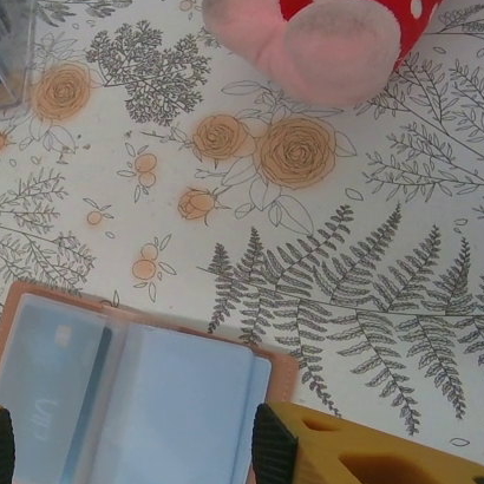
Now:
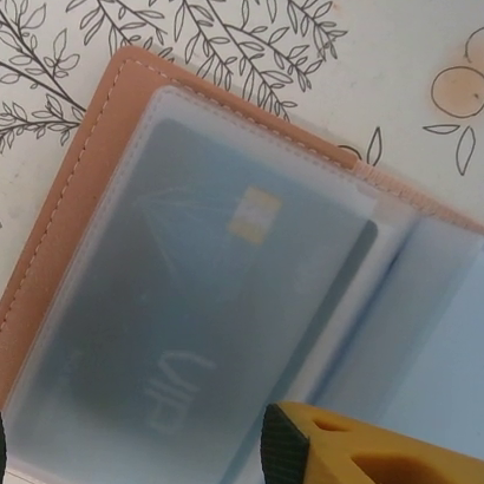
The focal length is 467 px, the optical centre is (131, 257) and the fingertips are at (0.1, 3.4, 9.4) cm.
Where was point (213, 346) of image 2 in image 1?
[55, 394]
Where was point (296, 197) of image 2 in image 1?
[76, 324]
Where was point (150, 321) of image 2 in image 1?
[30, 387]
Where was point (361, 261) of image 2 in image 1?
[108, 346]
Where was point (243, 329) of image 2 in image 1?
[65, 385]
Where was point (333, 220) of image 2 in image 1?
[91, 330]
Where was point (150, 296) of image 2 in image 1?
[29, 376]
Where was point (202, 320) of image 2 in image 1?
[49, 383]
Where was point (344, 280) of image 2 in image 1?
[101, 355]
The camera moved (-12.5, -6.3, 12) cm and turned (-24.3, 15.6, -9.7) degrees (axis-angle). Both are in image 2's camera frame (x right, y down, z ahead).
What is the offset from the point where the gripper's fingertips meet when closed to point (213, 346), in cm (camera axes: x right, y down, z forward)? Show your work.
In image 1: (55, 394)
Lens distortion: small
Corrected for the turn = (55, 394) rotated by (24.3, -15.6, 9.7) degrees = (-89, 167)
Parallax in x = -89 - 213 = -302 px
Pixels from centre = -89 - 131 = -220 px
Depth = (focal length * move right - pixels from centre * move ahead) / parallax = (467 * (-12.5) - (-220) * 12) / (-302) = (-5837.5 - (-2640)) / (-302) = -3197.5 / (-302) = 10.6 cm
Right of the camera = (x - centre x) * depth / focal length = (213 - 131) * 10.6 / 467 = 1.9 cm
Down from the camera = (y - centre y) * depth / focal length = (346 - 257) * 10.6 / 467 = 2.0 cm
From the fingertips = (right, down, depth) - fingertips = (1.9, 2.0, 10.6) - (0.1, 3.4, 9.4) = (1.8, -1.4, 1.2) cm
Would closing now pinch that exact spot? no
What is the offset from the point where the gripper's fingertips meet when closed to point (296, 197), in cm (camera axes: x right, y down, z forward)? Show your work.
In image 1: (76, 324)
Lens distortion: small
Corrected for the turn = (76, 324) rotated by (24.3, -15.6, 9.7) degrees = (-61, 95)
Parallax in x = -61 - 296 = -357 px
Pixels from centre = -61 - 131 = -192 px
Depth = (focal length * move right - pixels from centre * move ahead) / parallax = (467 * (-12.5) - (-192) * 12) / (-357) = (-5837.5 - (-2304)) / (-357) = -3533.5 / (-357) = 9.9 cm
Right of the camera = (x - centre x) * depth / focal length = (296 - 131) * 9.9 / 467 = 3.5 cm
Down from the camera = (y - centre y) * depth / focal length = (197 - 257) * 9.9 / 467 = -1.3 cm
From the fingertips = (right, down, depth) - fingertips = (3.5, -1.3, 9.9) - (0.1, 3.4, 9.4) = (3.4, -4.7, 0.5) cm
Would closing now pinch that exact spot? no
